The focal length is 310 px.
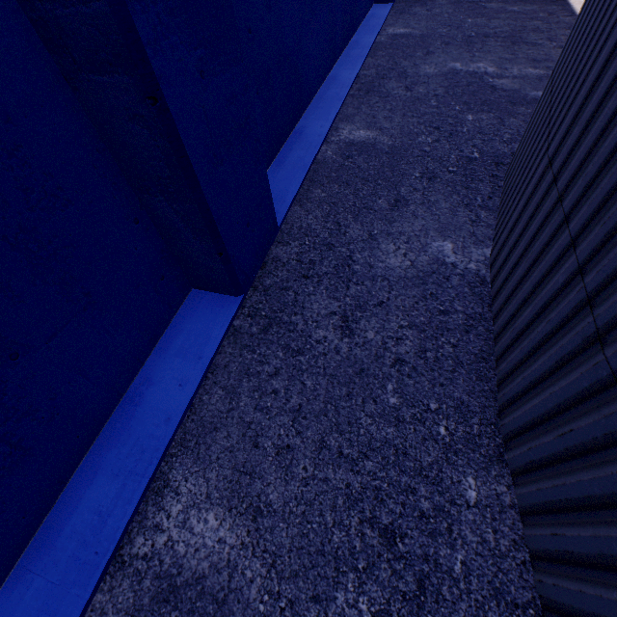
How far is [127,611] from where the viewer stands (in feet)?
5.27

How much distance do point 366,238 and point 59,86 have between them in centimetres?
242

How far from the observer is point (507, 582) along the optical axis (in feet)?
5.08

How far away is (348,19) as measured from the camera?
20.1 feet

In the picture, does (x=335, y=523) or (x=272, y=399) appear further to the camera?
(x=272, y=399)

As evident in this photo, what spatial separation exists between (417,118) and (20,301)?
4982 mm

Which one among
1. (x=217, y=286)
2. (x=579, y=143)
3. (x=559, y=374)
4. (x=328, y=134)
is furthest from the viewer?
(x=328, y=134)

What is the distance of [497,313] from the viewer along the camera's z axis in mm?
2340

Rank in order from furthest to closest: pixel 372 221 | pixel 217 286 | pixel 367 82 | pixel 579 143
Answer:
pixel 367 82
pixel 372 221
pixel 217 286
pixel 579 143

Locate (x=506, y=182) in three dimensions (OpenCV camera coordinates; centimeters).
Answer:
(206, -131, 321)

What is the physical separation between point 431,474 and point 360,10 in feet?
30.1

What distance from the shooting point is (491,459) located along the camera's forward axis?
187 centimetres

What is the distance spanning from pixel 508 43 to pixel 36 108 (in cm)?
785

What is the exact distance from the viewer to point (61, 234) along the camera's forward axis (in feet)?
5.36

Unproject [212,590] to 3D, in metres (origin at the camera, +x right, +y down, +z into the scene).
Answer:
(-0.51, 1.49, 1.63)

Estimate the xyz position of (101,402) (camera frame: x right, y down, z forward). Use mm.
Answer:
(-1394, 634, 2080)

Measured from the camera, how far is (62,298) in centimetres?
170

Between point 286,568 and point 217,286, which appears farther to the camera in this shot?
point 217,286

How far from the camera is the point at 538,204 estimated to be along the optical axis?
6.53 ft

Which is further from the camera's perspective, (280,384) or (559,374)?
(280,384)

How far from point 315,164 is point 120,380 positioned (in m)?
3.27

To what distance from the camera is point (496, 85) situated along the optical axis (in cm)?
485

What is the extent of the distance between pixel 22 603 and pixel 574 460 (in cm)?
281
